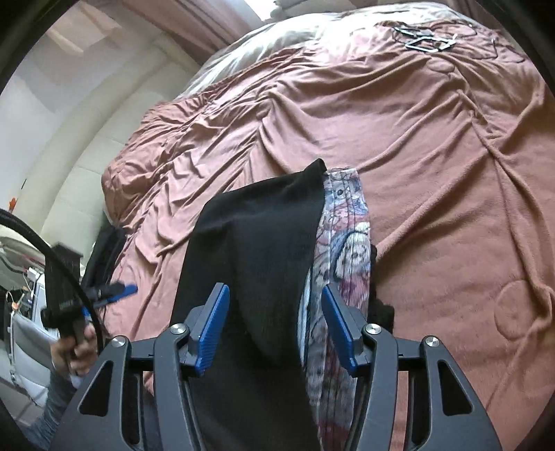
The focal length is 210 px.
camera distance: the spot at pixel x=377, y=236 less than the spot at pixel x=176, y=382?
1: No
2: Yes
1
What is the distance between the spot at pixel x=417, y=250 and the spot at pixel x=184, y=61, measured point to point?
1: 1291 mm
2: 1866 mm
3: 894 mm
2
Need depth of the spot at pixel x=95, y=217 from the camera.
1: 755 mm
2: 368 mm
1
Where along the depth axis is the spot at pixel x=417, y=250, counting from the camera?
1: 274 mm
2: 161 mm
2
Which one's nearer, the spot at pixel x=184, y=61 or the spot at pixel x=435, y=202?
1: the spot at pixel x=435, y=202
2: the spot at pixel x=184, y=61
1
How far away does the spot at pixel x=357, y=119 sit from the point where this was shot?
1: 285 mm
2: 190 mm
1
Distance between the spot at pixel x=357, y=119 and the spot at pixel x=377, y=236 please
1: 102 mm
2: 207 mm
2
